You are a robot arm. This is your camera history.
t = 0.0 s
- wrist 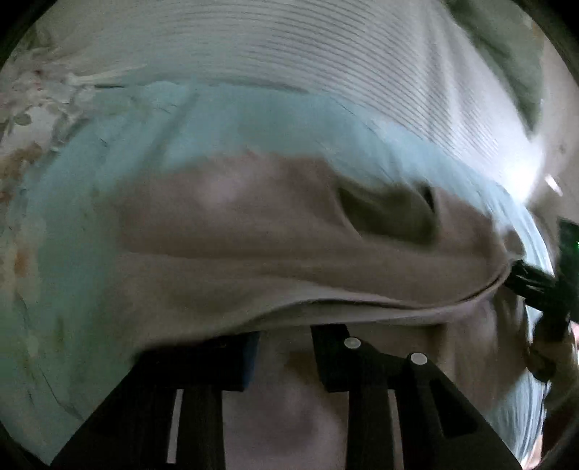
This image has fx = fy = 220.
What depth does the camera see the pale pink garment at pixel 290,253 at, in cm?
16.4 cm.

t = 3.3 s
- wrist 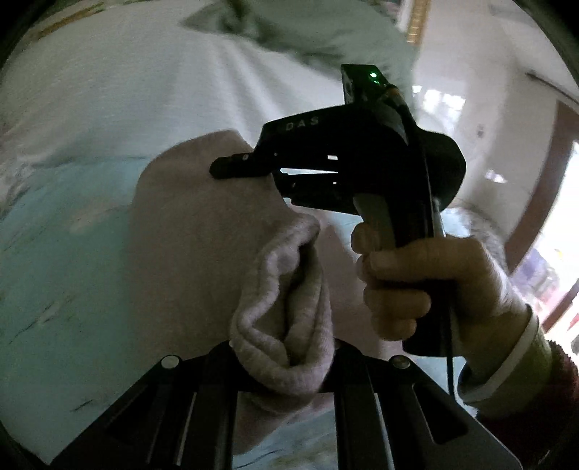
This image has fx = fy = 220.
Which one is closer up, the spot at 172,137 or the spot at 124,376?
The spot at 124,376.

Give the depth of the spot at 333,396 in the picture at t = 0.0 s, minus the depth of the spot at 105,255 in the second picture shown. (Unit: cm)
-10.4 cm.

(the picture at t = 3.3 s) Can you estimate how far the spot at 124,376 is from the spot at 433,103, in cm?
105.7 cm.

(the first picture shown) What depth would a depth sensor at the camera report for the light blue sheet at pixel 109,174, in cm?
15.5 cm.

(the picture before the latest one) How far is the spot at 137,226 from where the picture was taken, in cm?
15.0 cm.

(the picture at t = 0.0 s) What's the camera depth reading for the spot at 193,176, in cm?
17.9 cm.

